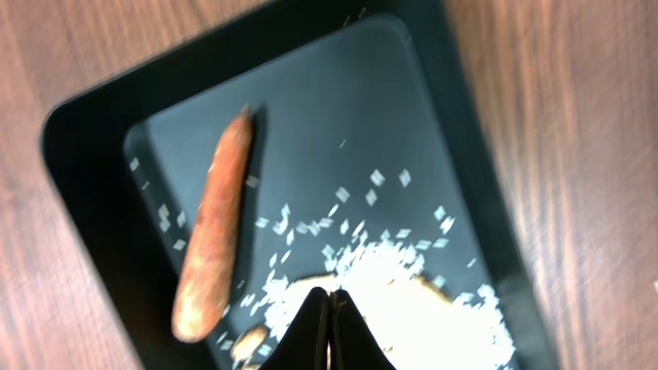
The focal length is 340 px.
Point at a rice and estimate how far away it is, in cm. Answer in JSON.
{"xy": [411, 299], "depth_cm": 18.0}
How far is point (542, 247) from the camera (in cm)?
16.8
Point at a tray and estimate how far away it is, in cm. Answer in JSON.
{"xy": [83, 145], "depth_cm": 16.7}
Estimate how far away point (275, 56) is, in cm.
16.9
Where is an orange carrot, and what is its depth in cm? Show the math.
Location: (214, 231)
Edge pixels: (190, 342), (249, 109)
Size in the image = √((249 - 190)² + (342 - 109)²) = 240 px
Physical size ≈ 13.2 cm
Distance from the camera = focal length × physical size / size in the image = 340 × 13.2 / 240 = 18.7 cm
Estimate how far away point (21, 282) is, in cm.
22.3
